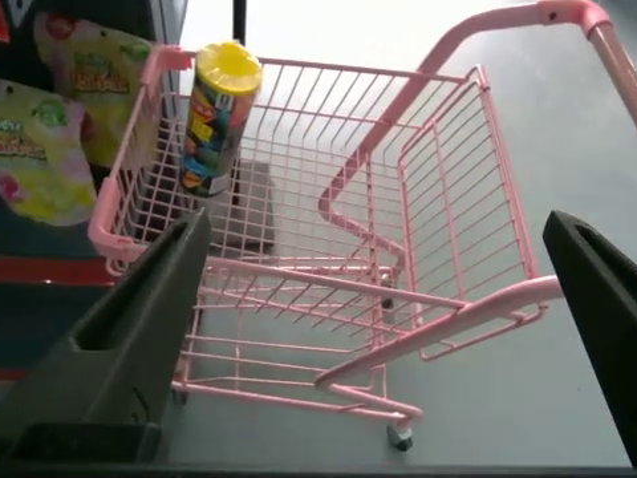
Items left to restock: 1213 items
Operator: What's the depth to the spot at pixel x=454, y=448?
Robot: The camera is 1.073 m from the spot at pixel x=454, y=448.
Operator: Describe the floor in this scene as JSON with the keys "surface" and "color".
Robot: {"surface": "smooth floor", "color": "grey"}
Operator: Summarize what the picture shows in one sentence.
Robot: A yellow-lidded canister is above a small pink wire shopping cart, with colorful snack-style bags hanging at the left and dark gripper jaws at the edges.
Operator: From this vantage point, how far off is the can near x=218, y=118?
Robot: Maybe 0.482 m.
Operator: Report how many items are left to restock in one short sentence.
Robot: There are 1213 items left to restock.
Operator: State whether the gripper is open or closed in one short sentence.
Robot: The gripper is open.
